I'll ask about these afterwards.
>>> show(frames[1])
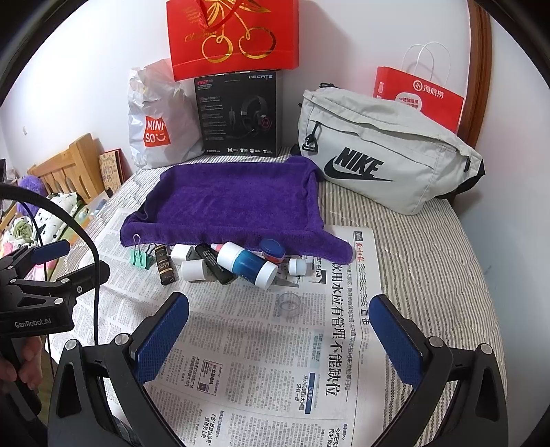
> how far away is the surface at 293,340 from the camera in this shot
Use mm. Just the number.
219
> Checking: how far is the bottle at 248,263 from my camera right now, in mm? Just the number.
259
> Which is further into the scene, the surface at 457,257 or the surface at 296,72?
surface at 296,72
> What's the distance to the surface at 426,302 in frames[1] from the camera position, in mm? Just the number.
246
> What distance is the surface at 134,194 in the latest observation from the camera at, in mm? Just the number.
448
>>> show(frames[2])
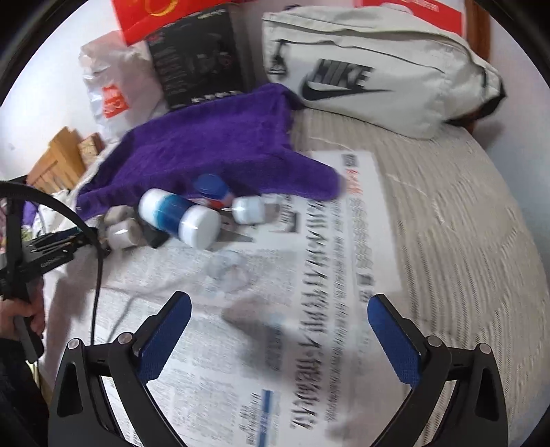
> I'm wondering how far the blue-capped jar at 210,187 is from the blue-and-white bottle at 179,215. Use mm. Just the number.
38
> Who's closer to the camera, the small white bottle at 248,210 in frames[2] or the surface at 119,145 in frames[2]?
small white bottle at 248,210 in frames[2]
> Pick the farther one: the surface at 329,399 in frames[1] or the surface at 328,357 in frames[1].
surface at 328,357 in frames[1]
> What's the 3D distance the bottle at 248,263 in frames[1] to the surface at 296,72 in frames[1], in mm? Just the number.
496
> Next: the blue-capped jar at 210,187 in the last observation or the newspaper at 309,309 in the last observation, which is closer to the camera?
newspaper
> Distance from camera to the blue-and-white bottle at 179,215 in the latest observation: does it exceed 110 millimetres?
Yep.
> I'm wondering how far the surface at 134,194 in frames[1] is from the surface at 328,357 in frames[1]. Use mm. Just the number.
549
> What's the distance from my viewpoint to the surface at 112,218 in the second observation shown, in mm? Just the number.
189
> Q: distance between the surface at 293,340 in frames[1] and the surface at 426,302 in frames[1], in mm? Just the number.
204
